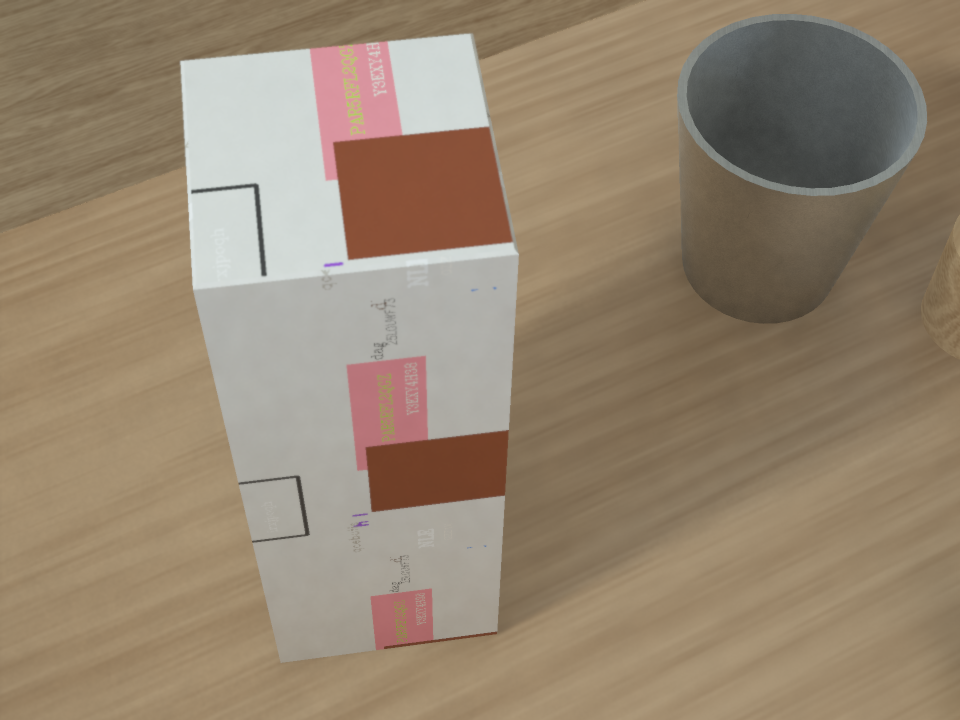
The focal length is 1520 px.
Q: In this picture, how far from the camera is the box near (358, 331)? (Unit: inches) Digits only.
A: 12.9
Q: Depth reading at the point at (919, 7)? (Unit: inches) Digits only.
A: 24.8
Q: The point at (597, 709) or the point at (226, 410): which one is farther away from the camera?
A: point at (597, 709)
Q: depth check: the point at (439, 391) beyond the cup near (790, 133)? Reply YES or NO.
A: NO
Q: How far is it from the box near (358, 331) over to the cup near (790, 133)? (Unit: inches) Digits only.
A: 10.3
